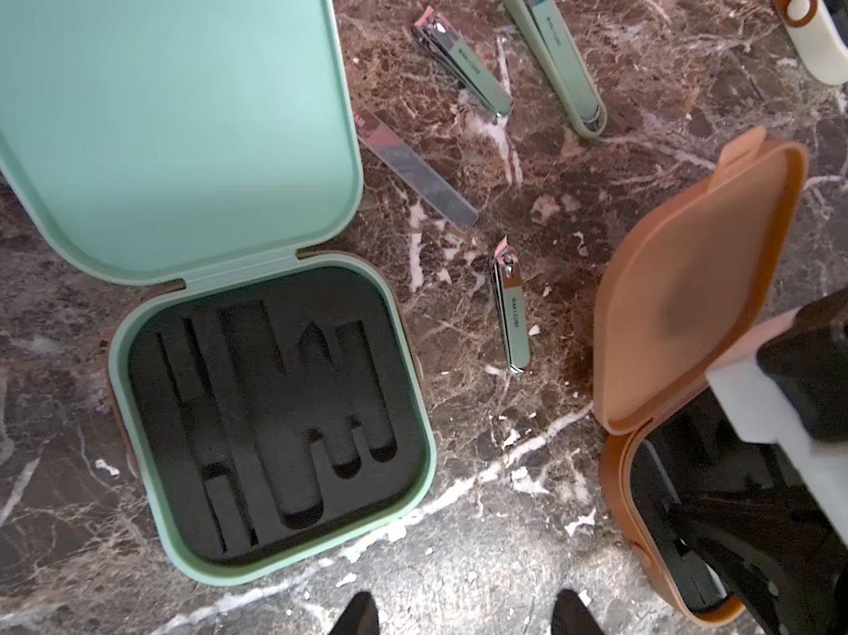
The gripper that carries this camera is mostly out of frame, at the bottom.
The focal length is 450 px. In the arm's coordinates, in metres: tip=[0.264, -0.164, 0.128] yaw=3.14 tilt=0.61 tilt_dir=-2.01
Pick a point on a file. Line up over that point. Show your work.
File: at (417, 171)
Going straight down, the gripper lands at: (396, 508)
Error right in the picture: about 0.012 m
Error up in the picture: about 0.143 m
Picture right, in the arm's axes = (cos(yaw), sin(yaw)) = (cos(3.14), sin(3.14)) = (-1.000, 0.002)
Picture up, in the arm's axes = (-sin(yaw), cos(yaw)) = (-0.002, -1.000)
Move = error right * picture right + error up * picture up = 0.012 * (-1.000, 0.002) + 0.143 * (-0.002, -1.000) = (-0.012, -0.143) m
New position = tip + move = (0.264, -0.164) + (-0.012, -0.143) = (0.252, -0.307) m
Distance to move = sqrt((-0.012)^2 + (-0.143)^2) = 0.144 m
Lined up before moving (within 0.02 m)? 0.144 >= 0.02, so no
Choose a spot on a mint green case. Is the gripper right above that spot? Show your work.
Mint green case: at (143, 108)
Going straight down, the gripper lands at: (396, 508)
Error right in the picture: about -0.085 m
Error up in the picture: about 0.129 m
Picture right, in the arm's axes = (cos(yaw), sin(yaw)) = (cos(3.14), sin(3.14)) = (-1.000, 0.002)
Picture up, in the arm's axes = (-sin(yaw), cos(yaw)) = (-0.002, -1.000)
Move = error right * picture right + error up * picture up = -0.085 * (-1.000, 0.002) + 0.129 * (-0.002, -1.000) = (0.085, -0.129) m
New position = tip + move = (0.264, -0.164) + (0.085, -0.129) = (0.349, -0.293) m
Distance to move = sqrt(0.085^2 + (-0.129)^2) = 0.154 m
Lined up (within 0.02 m)? 0.154 >= 0.02, so no
